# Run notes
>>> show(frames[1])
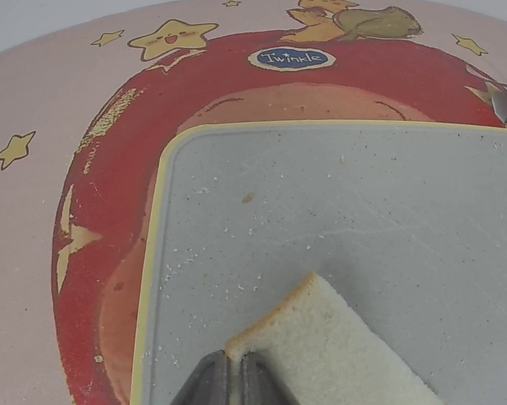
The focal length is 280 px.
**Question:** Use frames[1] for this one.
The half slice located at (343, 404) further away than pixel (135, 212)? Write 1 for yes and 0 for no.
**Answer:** 0

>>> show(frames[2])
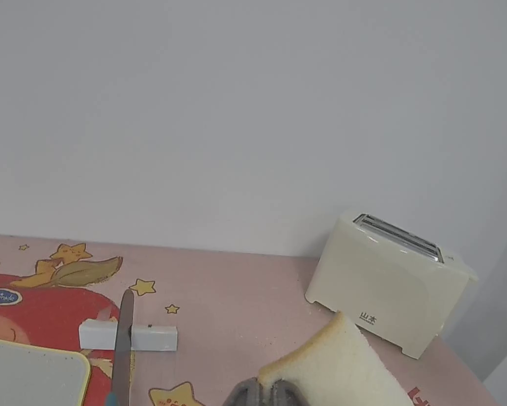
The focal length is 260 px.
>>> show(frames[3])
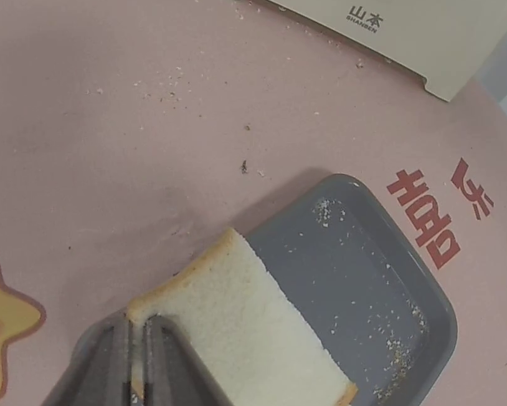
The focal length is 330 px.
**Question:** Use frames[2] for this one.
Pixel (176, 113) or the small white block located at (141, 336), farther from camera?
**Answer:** Between pixel (176, 113) and the small white block located at (141, 336), the more distant from the lens is pixel (176, 113).

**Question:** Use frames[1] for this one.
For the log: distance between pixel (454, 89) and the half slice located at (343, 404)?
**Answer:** Between pixel (454, 89) and the half slice located at (343, 404), the distance is 23.1 centimetres.

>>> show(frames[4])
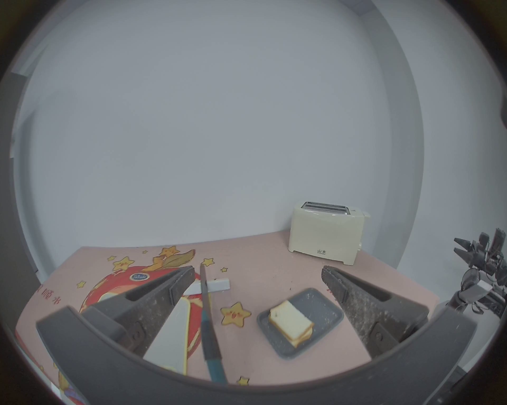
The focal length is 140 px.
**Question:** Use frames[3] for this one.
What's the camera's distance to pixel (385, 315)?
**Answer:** The range from the camera to pixel (385, 315) is 16.3 centimetres.

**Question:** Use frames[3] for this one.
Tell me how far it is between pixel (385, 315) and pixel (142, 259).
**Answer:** Taking depth into account, pixel (385, 315) and pixel (142, 259) are 11.8 centimetres apart.

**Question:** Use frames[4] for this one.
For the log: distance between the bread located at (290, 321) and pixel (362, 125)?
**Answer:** Measured in 3D, the distance from the bread located at (290, 321) to pixel (362, 125) is 105.8 centimetres.

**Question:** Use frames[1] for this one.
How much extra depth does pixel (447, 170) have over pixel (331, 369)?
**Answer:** Compared with pixel (331, 369), pixel (447, 170) is farther from the lens by 5.7 centimetres.

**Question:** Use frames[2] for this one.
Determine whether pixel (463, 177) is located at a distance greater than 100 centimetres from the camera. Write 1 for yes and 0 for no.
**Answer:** 0

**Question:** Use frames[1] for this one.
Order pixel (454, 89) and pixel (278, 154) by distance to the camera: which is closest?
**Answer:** Of the two, pixel (454, 89) and pixel (278, 154), the one nearest the camera is pixel (278, 154).

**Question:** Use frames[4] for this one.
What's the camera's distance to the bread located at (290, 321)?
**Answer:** From the lens, the bread located at (290, 321) is about 20.9 centimetres away.

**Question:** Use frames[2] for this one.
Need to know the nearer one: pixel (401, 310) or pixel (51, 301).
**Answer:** Of pixel (51, 301) and pixel (401, 310), the one nearer the lens is pixel (51, 301).

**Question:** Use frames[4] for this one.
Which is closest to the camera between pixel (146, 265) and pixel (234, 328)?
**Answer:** Looking at pixel (146, 265) and pixel (234, 328), the camera sits closer to pixel (234, 328).

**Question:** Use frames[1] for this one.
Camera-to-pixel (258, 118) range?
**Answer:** The distance between the lens and pixel (258, 118) is 16.4 centimetres.

